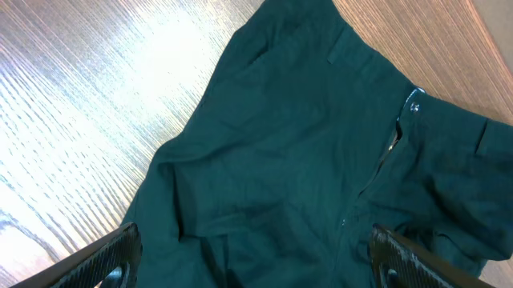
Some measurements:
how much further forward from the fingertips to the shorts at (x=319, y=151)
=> approximately 21.5 cm
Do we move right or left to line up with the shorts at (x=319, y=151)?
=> right
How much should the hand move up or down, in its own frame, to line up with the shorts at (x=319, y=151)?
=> 7.7 cm down
